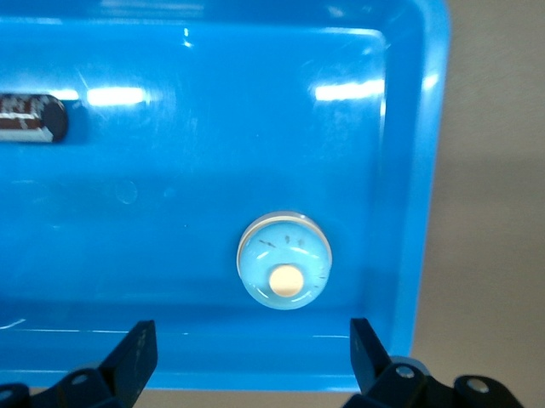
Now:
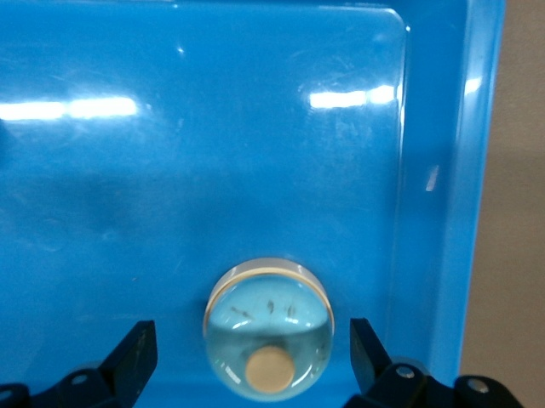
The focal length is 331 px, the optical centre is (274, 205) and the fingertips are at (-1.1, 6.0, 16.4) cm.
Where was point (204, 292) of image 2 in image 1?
[237, 236]
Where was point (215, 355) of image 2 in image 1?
[247, 273]
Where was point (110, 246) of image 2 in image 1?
[169, 200]
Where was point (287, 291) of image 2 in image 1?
[298, 230]
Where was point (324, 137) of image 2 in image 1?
[326, 123]
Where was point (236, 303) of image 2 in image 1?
[262, 237]
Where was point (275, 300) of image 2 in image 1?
[290, 235]
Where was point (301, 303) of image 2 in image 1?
[308, 238]
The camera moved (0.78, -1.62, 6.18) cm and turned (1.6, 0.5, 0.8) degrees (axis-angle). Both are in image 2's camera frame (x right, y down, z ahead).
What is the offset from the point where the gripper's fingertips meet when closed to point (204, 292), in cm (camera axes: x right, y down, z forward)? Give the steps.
In image 1: (237, 236)
Lens distortion: small
Without the rotation = (237, 236) rotated by (-1.6, -0.5, -0.8) degrees = (234, 246)
Disparity in y = 246 − 292 = -46 px
Pixels from centre = 246 − 205 = 41 px
Depth = (focal length × move down − pixels from centre × move ahead) / disparity = (331 × (-1.62) − 41 × 6.18) / (-46) = (-536.22 − 253.38) / (-46) = -789.6 / (-46) = 17.2 cm
Right of the camera = (x − centre x) × depth / focal length = (204 − 274) × 17.2 / 331 = -3.6 cm
Down from the camera = (y − centre y) × depth / focal length = (292 − 205) × 17.2 / 331 = 4.5 cm
Offset = (right, down, depth) − fingertips = (-3.6, 4.5, 17.2) − (-1.1, 6.0, 16.4) = (-2.5, -1.5, 0.8) cm
Between the fingers? maybe
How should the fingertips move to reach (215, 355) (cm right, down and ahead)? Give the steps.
In image 1: (247, 273)
Lens distortion: small
Without the rotation = (247, 273) rotated by (-1.6, -0.5, -0.8) degrees = (245, 283)
Disparity in y = 283 − 355 = -72 px
Pixels from centre = 283 − 205 = 78 px
Depth = (focal length × move down − pixels from centre × move ahead) / disparity = (331 × (-1.62) − 78 × 6.18) / (-72) = (-536.22 − 482.04) / (-72) = -1018.26 / (-72) = 14.1 cm
Right of the camera = (x − centre x) × depth / focal length = (215 − 274) × 14.1 / 331 = -2.5 cm
Down from the camera = (y − centre y) × depth / focal length = (355 − 205) × 14.1 / 331 = 6.4 cm
Offset = (right, down, depth) − fingertips = (-2.5, 6.4, 14.1) − (-1.1, 6.0, 16.4) = (-1.4, 0.4, -2.3) cm
Between the fingers? yes
